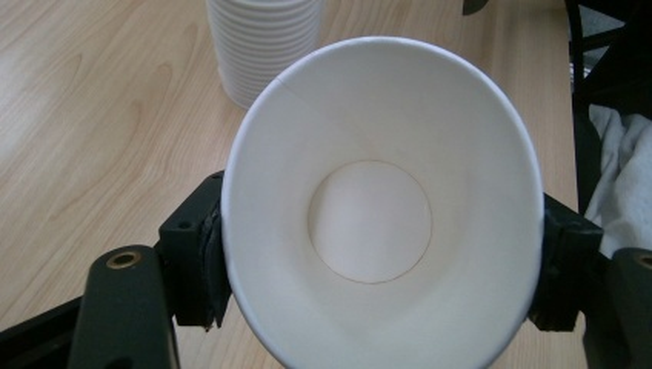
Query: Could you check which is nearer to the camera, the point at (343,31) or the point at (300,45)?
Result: The point at (300,45).
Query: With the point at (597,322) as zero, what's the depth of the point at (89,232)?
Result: Approx. 0.141 meters.
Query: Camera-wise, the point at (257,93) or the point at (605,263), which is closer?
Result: The point at (605,263).
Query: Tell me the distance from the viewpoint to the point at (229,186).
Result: Approx. 0.076 meters.
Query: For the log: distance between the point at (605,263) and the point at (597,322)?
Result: Approx. 0.012 meters.
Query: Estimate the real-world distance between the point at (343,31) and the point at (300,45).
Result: Approx. 0.116 meters.
